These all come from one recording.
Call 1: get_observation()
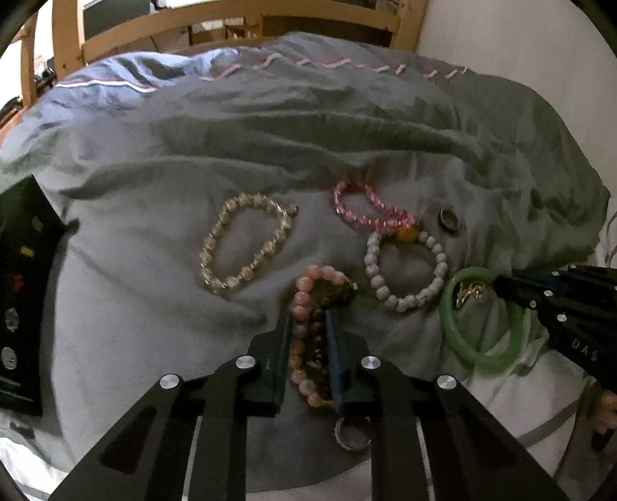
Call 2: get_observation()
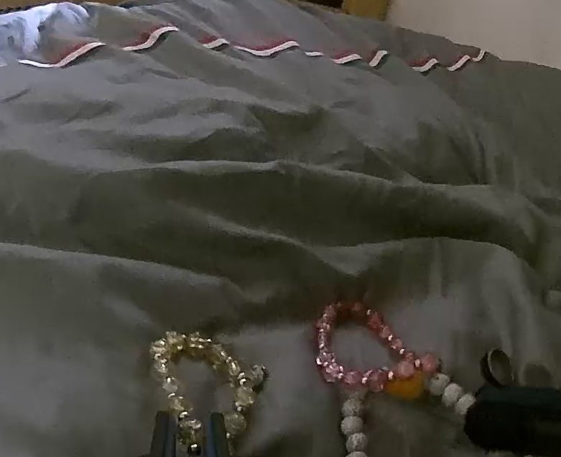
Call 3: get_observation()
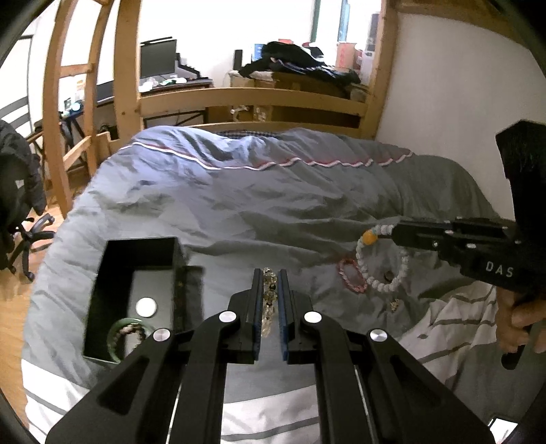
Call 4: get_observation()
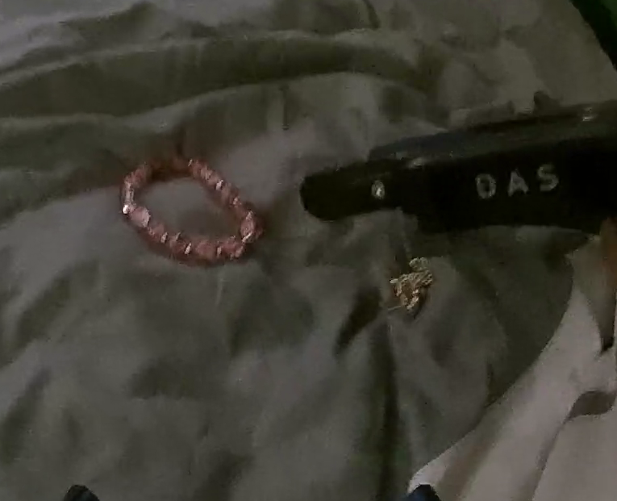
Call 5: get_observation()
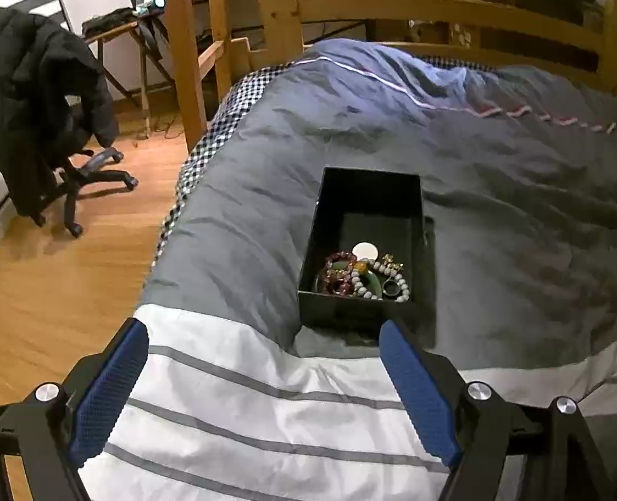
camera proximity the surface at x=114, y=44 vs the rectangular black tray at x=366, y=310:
the rectangular black tray at x=366, y=310
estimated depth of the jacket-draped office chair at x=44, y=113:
86 cm
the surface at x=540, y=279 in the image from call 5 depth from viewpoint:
35 cm
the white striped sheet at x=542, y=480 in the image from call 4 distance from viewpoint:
11 cm
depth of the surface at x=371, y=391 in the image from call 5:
30 cm
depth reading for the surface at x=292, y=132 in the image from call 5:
46 cm
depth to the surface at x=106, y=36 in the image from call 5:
124 cm
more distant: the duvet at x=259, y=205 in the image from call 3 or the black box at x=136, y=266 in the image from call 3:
the duvet
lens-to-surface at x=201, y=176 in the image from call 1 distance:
16 cm
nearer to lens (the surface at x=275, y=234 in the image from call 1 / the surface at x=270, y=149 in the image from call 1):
the surface at x=275, y=234 in the image from call 1
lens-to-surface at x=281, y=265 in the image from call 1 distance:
14 cm
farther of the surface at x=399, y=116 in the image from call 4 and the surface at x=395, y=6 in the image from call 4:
the surface at x=395, y=6 in the image from call 4
